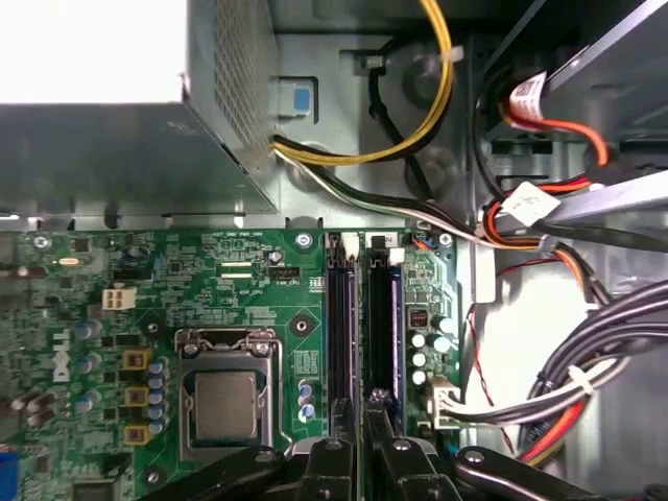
Operator: Hooking the square metal processor socket and towing it rightward across the picture would take it which way, away from the centre or toward the centre?
Robot: toward the centre
Operator: Is it false that the green motherboard at (161, 352) sits right of the photo's centre?
Robot: yes
Operator: Which way should I slide the picture under the crop box to centre the square metal processor socket, right or left?
Robot: right
